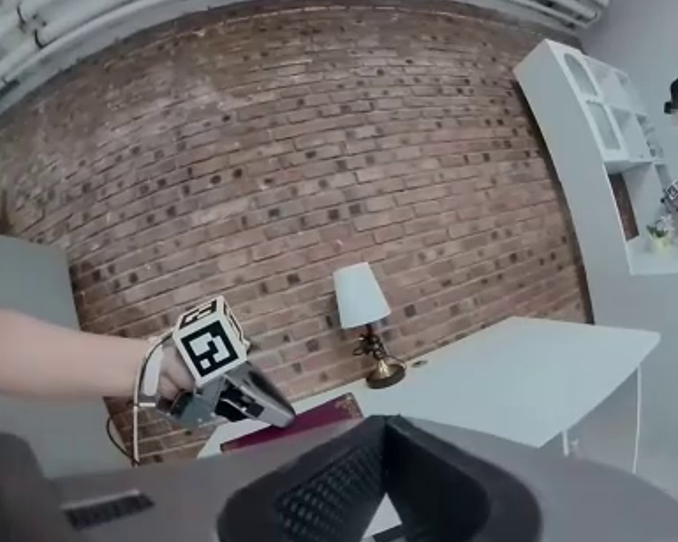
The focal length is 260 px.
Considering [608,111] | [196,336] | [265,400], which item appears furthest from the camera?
[608,111]

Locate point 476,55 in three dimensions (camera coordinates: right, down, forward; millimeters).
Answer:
(670, -1165, 1065)

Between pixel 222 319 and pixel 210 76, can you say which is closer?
pixel 222 319

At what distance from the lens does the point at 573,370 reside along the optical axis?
1.385ft

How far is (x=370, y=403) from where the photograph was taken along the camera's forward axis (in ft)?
2.209

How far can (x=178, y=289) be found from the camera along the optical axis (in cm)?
86.7

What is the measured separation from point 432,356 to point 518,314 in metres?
0.478

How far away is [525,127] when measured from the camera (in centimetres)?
105.2

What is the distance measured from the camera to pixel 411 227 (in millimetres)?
952

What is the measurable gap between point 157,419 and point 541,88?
2130mm

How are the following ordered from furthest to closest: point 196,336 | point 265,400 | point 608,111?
point 608,111, point 265,400, point 196,336

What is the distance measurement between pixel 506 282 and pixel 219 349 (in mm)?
1079

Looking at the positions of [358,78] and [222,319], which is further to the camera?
[358,78]

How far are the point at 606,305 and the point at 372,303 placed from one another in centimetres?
114.3

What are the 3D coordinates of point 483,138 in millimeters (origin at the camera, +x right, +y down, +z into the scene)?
(630, -616, 1018)

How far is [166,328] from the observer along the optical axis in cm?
85.1

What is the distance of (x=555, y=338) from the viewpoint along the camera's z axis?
595 mm

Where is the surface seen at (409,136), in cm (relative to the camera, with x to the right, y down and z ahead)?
(26.8, -54.9, 98.3)

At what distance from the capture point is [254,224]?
907 millimetres

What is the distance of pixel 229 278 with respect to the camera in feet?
2.904

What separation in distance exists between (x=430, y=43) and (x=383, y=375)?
1.522 m

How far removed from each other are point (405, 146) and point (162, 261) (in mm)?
986

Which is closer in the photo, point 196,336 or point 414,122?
point 196,336
